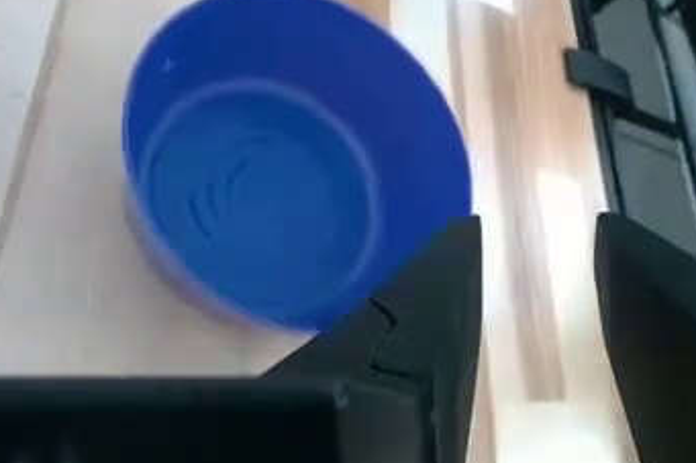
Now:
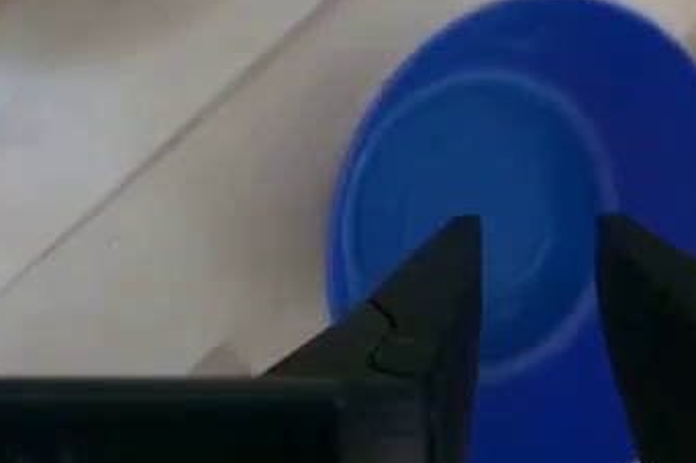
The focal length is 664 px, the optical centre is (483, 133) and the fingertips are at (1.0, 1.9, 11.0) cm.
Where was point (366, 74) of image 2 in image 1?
[100, 144]
